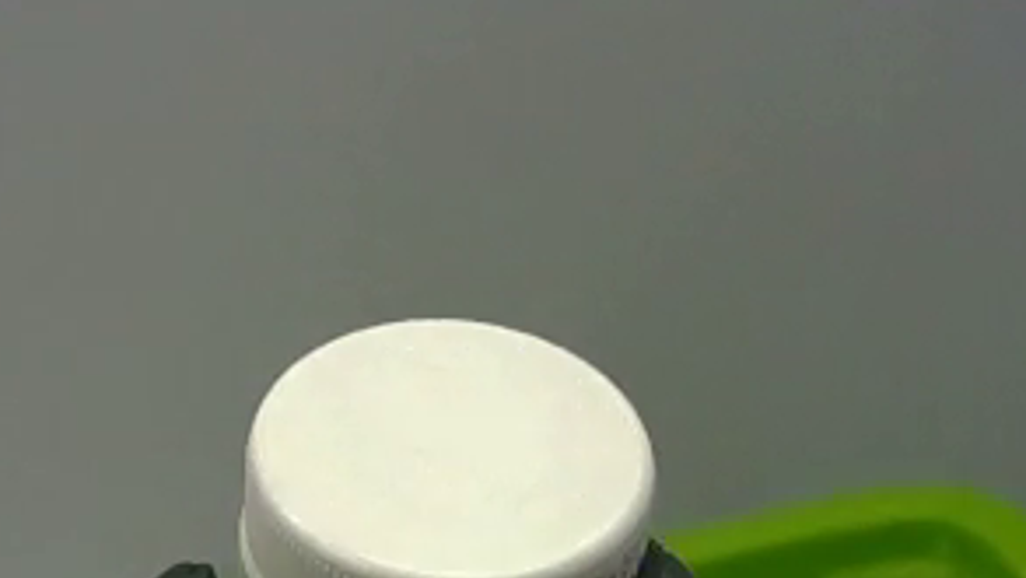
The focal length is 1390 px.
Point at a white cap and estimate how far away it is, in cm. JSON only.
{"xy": [449, 481], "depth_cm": 13.4}
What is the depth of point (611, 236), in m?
0.464
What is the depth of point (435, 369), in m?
0.146
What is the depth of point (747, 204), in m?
0.464
